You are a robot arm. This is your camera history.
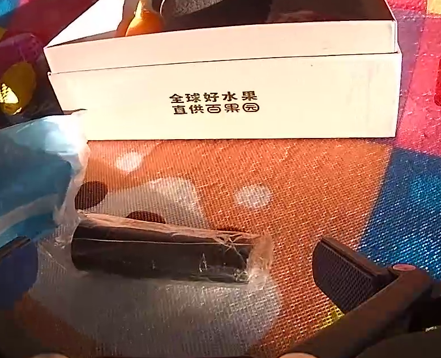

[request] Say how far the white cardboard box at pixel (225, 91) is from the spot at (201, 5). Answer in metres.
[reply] 0.095
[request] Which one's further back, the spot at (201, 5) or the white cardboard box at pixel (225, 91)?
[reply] spot at (201, 5)
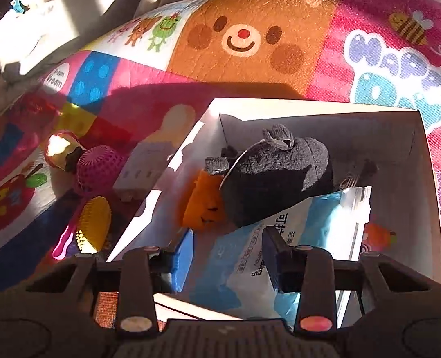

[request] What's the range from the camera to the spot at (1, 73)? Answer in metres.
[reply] 1.211
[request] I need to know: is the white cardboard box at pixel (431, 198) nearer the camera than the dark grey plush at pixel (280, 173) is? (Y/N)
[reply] Y
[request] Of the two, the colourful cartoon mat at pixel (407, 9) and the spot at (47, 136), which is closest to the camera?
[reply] colourful cartoon mat at pixel (407, 9)
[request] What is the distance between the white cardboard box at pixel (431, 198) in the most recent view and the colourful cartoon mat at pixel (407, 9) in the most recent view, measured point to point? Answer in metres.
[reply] 0.238
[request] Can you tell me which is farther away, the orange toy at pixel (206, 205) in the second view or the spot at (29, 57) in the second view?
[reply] spot at (29, 57) in the second view
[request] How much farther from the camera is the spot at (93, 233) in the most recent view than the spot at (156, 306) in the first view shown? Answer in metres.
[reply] 0.097
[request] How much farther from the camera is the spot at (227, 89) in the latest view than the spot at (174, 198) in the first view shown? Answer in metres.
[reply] 0.140
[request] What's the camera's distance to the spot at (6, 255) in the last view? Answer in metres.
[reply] 0.283
